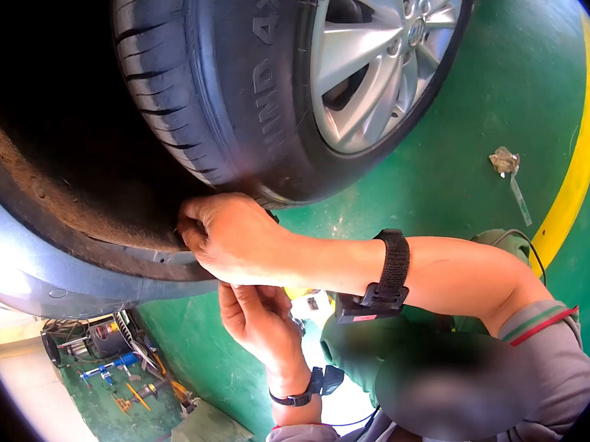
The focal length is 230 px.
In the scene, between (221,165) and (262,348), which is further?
(262,348)

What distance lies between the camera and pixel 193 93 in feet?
0.333

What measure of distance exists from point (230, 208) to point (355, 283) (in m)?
0.118

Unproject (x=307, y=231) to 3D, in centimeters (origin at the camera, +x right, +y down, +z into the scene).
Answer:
(3.9, 3.5, 72.8)

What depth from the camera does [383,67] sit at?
24.0 centimetres

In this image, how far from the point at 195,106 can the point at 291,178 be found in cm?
13.4

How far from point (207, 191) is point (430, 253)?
0.210 metres

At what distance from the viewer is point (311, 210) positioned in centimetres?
69.4

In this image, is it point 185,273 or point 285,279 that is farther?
point 185,273

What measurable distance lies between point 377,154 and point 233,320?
1.319ft

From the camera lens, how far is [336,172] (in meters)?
0.332

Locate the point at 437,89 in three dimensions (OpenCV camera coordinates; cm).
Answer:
(35.6, -32.8, 41.3)

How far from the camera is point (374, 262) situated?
162 mm

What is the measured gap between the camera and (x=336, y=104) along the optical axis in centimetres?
28.8

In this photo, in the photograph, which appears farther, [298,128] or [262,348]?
[262,348]

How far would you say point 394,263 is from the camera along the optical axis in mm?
158

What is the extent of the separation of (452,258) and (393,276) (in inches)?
2.12

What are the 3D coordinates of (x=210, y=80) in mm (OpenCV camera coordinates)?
(-46, -74, 98)

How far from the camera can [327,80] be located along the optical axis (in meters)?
0.178

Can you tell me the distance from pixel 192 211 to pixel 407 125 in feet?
1.596

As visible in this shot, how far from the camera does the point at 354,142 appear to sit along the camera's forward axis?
0.348m
